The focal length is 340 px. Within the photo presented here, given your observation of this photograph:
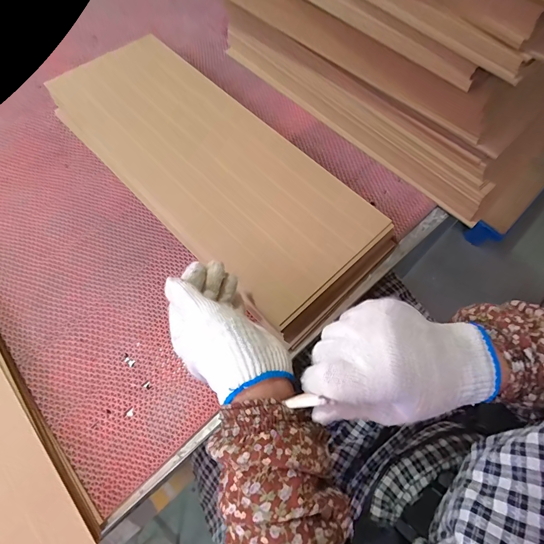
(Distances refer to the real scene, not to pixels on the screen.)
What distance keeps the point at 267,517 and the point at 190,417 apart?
0.567ft

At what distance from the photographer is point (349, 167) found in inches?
20.13

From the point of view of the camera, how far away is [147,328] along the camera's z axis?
0.410 m

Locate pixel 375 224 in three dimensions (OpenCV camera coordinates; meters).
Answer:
(0.131, -0.060, 0.430)

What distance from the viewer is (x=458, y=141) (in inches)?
16.97

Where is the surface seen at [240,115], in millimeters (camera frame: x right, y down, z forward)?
(-47, -230, 502)

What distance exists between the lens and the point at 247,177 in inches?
17.96

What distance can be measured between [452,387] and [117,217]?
17.74 inches

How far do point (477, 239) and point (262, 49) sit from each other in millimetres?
935

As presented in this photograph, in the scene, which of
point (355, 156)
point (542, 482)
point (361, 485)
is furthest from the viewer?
point (355, 156)

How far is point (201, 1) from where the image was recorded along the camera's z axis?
0.660 m

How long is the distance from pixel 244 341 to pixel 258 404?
0.150ft

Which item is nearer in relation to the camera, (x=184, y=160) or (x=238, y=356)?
(x=238, y=356)

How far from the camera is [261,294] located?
1.293 ft

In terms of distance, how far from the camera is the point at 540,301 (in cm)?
120.2

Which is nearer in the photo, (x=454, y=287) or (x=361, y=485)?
(x=361, y=485)

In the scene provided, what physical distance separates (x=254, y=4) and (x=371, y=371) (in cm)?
53.0

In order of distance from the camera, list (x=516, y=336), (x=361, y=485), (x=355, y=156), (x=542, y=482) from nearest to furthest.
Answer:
1. (x=542, y=482)
2. (x=516, y=336)
3. (x=361, y=485)
4. (x=355, y=156)

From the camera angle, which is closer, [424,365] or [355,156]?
[424,365]

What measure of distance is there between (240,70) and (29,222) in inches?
16.03

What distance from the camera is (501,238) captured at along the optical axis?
1121 mm

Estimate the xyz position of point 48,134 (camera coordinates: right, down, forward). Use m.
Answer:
(-0.344, -0.211, 0.525)

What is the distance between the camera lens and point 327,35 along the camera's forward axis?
446mm
